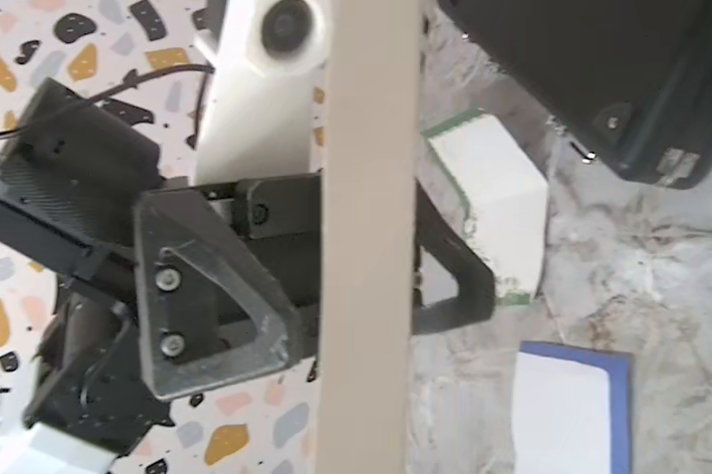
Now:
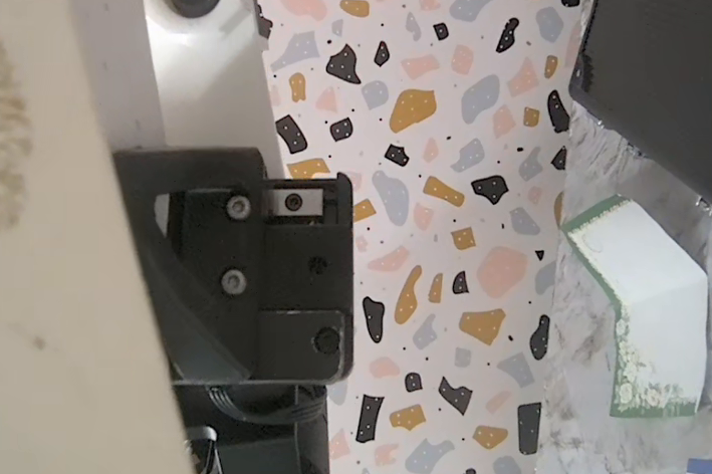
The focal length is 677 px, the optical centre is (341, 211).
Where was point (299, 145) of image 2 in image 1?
[158, 32]
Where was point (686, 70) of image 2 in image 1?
out of view
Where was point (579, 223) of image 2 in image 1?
[440, 130]
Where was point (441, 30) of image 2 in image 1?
out of view
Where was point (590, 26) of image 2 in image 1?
out of view
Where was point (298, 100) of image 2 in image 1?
out of view
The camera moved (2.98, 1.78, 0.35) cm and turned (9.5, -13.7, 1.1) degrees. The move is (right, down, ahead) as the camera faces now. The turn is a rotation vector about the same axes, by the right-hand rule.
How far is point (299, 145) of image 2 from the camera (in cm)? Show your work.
Match in image 1: (158, 32)
Lens distortion: small, but non-square pixels can throw off triangulation
Depth ≈ 78.5 cm
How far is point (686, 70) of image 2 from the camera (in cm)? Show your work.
Match in image 1: out of view, so can't triangulate
Depth ≈ 42.2 cm
